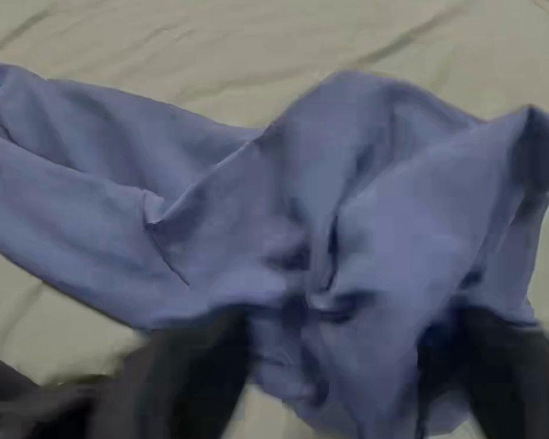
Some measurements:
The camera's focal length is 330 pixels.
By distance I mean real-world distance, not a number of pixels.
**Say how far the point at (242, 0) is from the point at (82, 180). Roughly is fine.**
29cm or so.

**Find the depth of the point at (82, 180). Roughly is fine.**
I'd estimate 23cm.

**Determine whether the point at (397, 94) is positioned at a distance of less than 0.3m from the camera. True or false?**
True.

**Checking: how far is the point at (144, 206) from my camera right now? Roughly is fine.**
It's roughly 22cm from the lens.

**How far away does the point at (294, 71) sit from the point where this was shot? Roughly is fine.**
Somewhere near 25cm.

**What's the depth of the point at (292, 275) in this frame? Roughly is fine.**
18cm.

